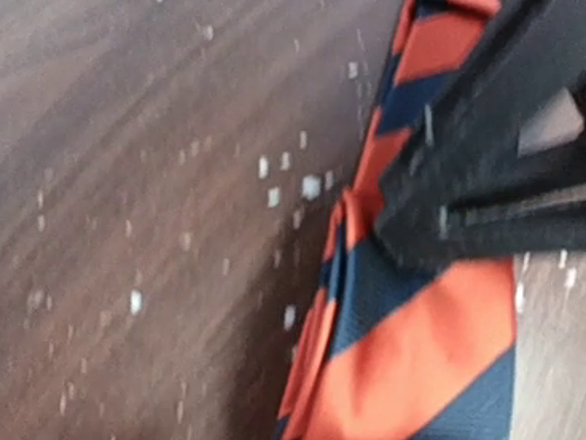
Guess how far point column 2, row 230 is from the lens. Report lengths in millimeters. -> It's 137 mm away.
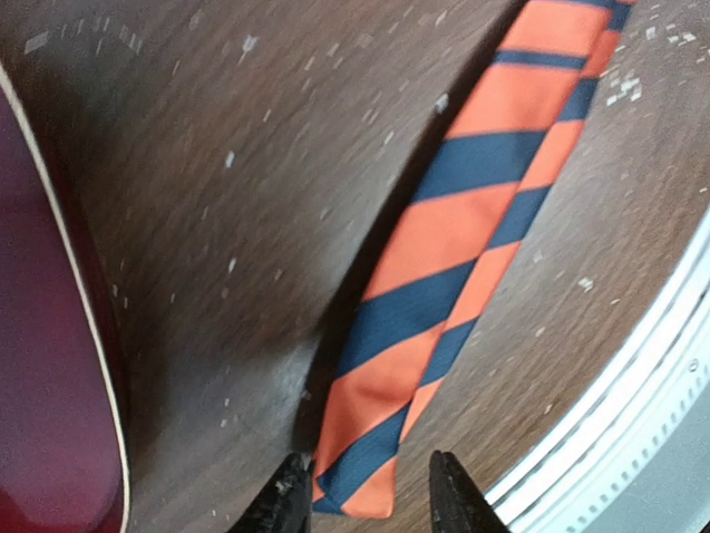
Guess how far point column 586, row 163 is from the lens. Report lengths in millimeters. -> It's 137 mm away.
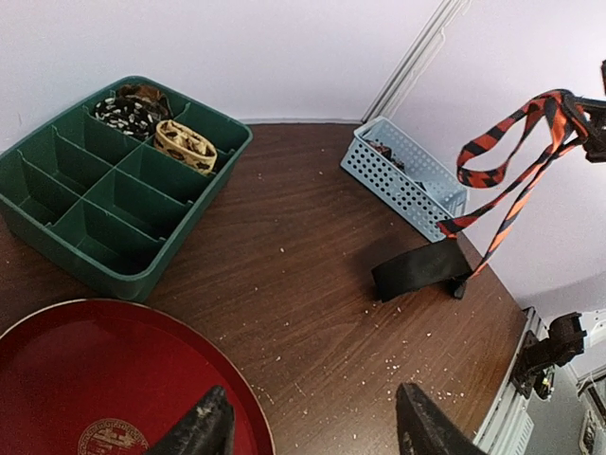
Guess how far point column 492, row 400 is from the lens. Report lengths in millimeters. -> It's 448 mm away.
